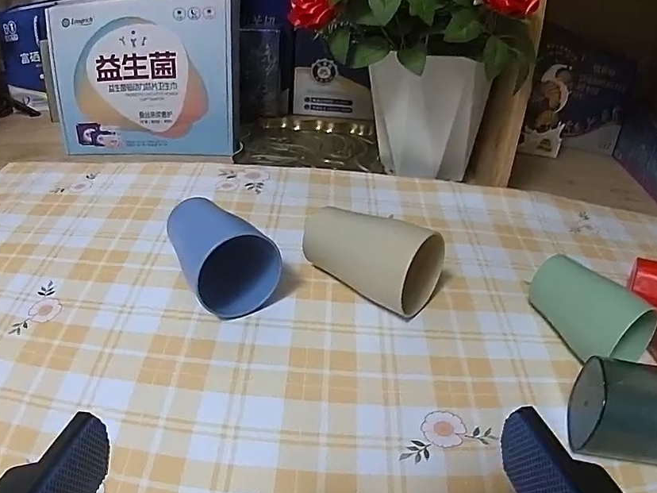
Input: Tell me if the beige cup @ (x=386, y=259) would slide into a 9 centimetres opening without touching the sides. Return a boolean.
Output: true
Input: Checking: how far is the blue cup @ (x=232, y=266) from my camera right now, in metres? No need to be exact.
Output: 0.40
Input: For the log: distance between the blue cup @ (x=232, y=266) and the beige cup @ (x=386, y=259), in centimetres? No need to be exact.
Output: 13
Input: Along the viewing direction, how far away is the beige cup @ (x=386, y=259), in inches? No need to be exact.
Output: 14
